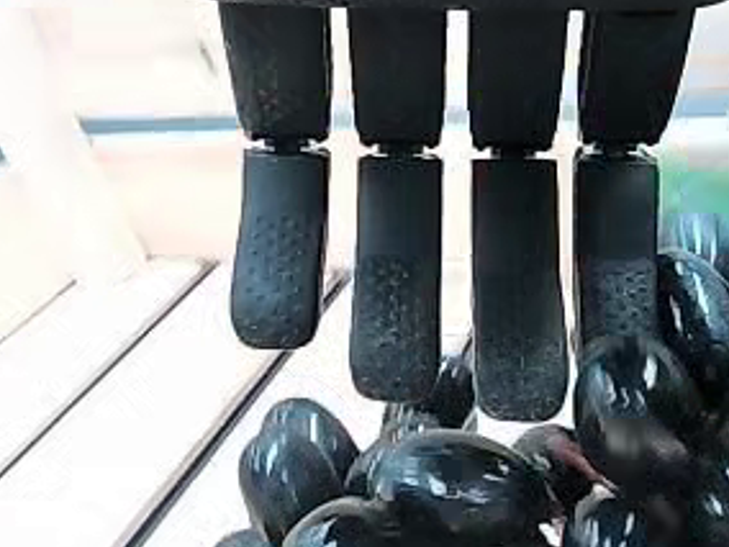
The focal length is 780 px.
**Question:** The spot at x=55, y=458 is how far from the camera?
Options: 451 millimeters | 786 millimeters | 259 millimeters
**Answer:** 259 millimeters

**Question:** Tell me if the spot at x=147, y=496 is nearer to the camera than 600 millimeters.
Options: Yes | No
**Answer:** Yes

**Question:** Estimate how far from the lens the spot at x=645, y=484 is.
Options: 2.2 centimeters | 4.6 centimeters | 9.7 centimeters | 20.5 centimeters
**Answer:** 9.7 centimeters

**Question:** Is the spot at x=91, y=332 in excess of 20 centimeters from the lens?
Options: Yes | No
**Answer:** Yes

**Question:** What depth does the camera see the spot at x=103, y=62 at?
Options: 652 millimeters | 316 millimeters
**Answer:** 316 millimeters

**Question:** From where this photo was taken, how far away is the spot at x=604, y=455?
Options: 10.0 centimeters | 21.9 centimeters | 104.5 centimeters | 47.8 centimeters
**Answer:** 10.0 centimeters

